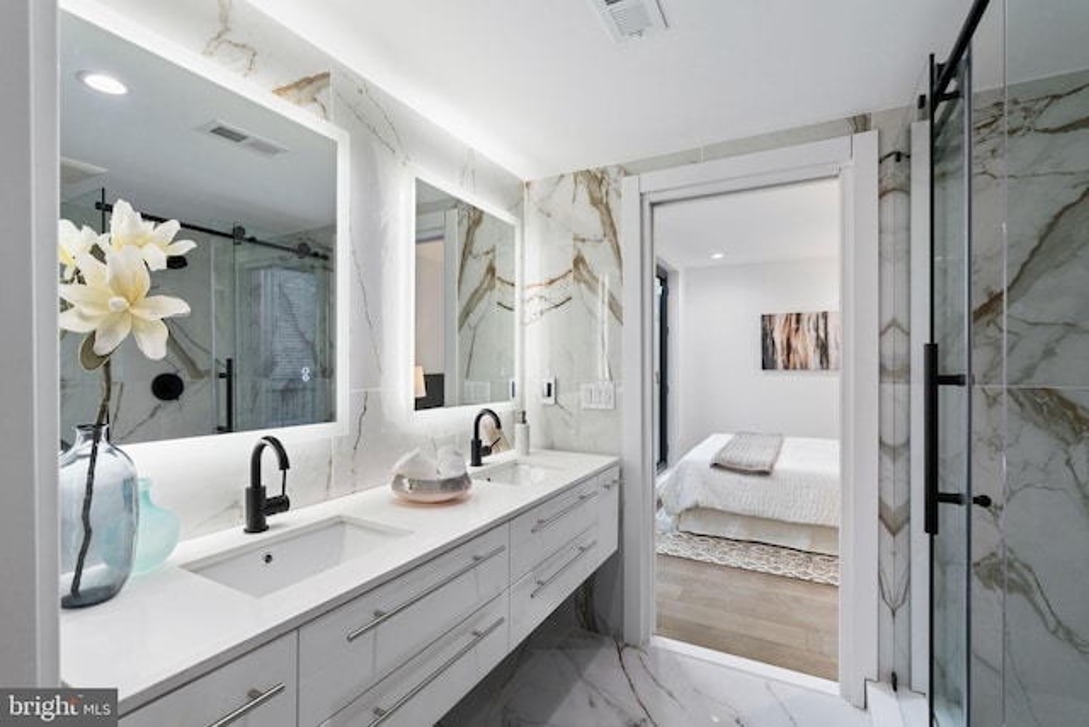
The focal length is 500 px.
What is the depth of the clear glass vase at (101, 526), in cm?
91.0
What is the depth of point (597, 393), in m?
2.436
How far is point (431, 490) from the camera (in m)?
1.525
